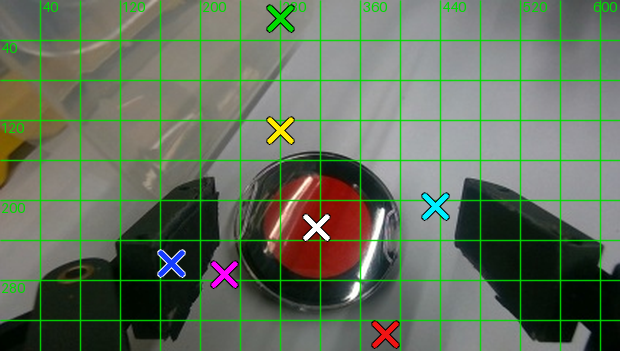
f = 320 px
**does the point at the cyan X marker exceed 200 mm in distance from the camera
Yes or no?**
no

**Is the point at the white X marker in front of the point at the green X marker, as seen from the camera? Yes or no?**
yes

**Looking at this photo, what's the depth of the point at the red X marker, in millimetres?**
around 110 mm

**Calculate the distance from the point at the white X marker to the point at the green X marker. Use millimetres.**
around 149 mm

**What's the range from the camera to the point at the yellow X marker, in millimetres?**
around 155 mm

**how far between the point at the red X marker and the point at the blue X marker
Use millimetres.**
around 79 mm

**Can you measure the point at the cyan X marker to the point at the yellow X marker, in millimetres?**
around 79 mm

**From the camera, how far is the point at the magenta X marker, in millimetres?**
around 119 mm

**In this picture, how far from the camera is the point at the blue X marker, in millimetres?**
around 66 mm

